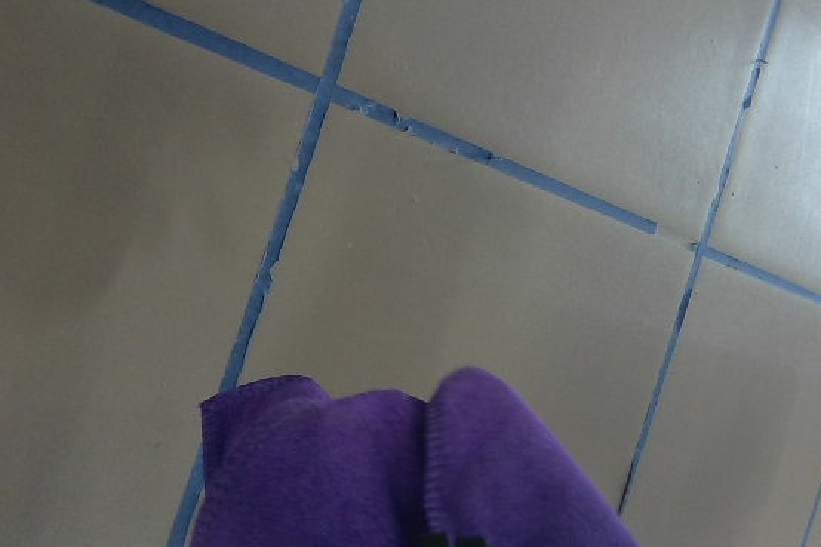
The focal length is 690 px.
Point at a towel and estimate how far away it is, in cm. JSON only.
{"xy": [316, 475], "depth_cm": 18.5}
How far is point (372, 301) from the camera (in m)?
0.421
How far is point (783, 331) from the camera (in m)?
0.721
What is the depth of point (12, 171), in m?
0.301
